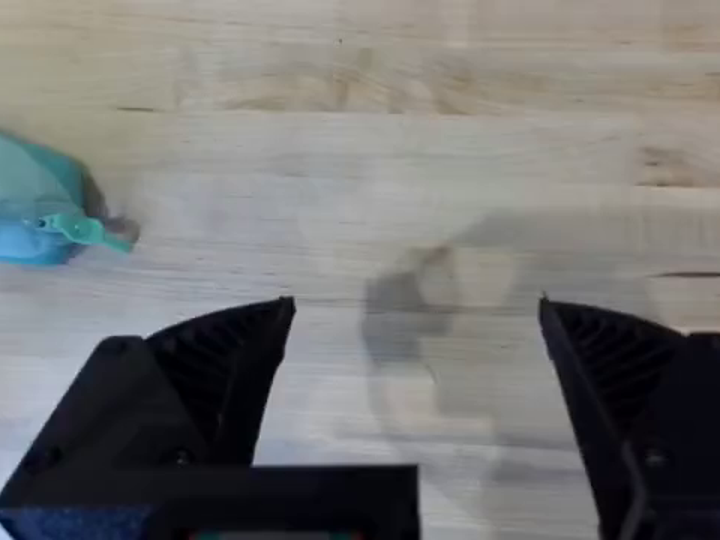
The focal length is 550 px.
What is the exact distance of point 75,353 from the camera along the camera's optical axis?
417 mm

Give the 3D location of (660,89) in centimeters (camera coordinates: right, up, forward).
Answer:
(20.1, 12.1, 34.8)

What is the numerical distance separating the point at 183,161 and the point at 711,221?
364mm

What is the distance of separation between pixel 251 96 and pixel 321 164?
0.230 feet

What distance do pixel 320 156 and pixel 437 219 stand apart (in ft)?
0.304

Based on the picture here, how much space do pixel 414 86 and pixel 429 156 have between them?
0.050m

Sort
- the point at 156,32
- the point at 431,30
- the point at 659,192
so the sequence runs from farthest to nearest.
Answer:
the point at 156,32
the point at 431,30
the point at 659,192

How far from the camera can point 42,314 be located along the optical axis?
42.0 centimetres

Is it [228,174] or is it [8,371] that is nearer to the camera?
[228,174]

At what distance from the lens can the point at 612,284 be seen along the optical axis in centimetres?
35.3

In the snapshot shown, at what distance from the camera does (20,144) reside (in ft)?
1.271

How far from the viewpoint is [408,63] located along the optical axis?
0.376 metres

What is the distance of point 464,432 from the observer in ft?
1.212

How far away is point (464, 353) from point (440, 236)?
82mm

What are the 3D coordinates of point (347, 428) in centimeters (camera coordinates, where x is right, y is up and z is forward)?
(-0.8, -10.9, 38.3)

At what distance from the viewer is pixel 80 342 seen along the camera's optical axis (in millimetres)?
416

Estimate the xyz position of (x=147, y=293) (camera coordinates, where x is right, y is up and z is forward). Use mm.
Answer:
(-150, -16, 407)

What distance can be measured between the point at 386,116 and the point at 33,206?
0.228 meters

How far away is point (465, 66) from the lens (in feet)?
1.212

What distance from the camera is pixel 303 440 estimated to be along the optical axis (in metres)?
0.388

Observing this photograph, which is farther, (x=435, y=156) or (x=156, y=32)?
(x=156, y=32)

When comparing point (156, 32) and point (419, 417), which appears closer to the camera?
point (419, 417)

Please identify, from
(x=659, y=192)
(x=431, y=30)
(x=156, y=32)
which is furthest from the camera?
(x=156, y=32)
